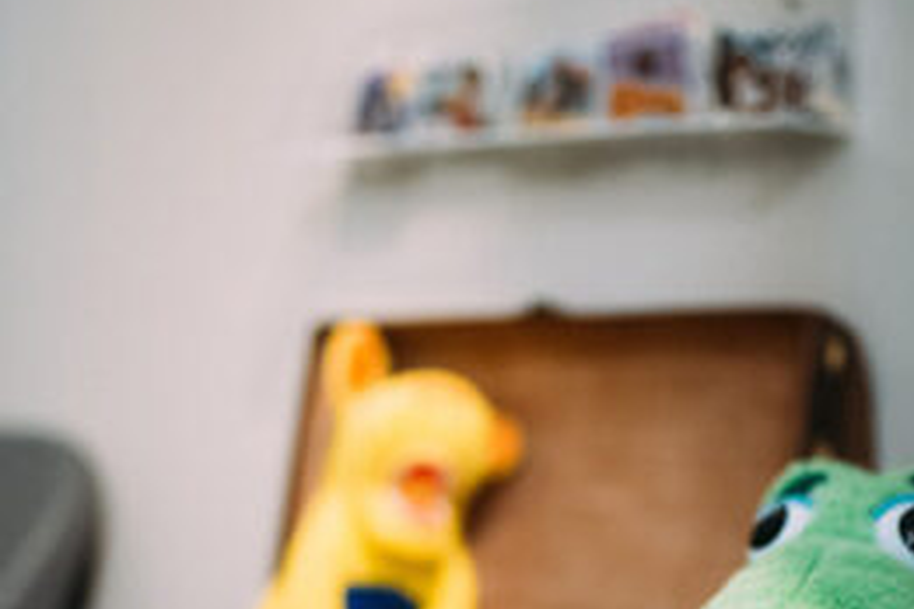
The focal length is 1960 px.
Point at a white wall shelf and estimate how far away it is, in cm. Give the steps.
Location: (590, 134)
Endpoints: (330, 148), (849, 120)
Span in the image = sqrt((849 - 330)^2 + (148 - 120)^2) = 520 px
Real span: about 49.8 cm
Distance from the camera = focal length * real span / span in the image = 1960 * 49.8 / 520 = 187.7 cm
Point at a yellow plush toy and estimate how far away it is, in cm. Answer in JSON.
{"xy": [379, 558], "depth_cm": 179.5}
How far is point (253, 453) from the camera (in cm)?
206.3
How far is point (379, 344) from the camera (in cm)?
187.0
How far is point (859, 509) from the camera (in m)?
1.34
